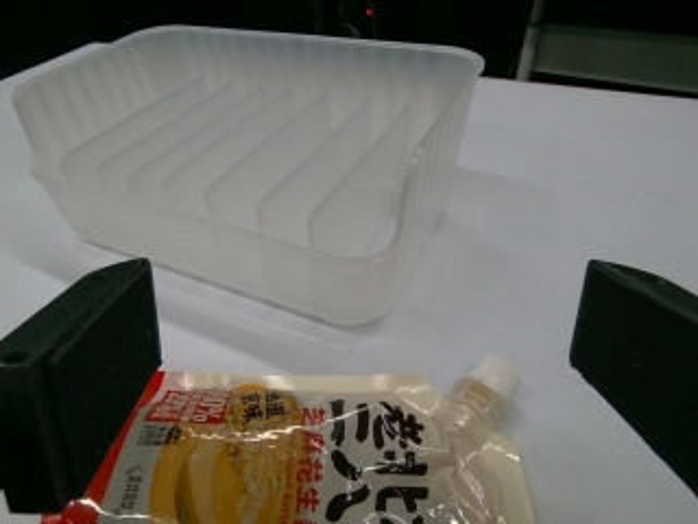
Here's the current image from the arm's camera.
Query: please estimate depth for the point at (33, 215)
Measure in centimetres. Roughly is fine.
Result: Roughly 32 centimetres.
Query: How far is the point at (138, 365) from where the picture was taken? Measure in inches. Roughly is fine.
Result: I'd say 3 inches.
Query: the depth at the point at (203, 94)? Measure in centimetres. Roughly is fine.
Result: I'd estimate 32 centimetres.
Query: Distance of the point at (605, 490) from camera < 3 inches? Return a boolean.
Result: False
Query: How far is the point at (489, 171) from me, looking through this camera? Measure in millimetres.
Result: The camera is 339 millimetres from the point at (489, 171).
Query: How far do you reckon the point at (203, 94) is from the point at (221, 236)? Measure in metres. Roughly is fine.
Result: Around 0.15 metres.
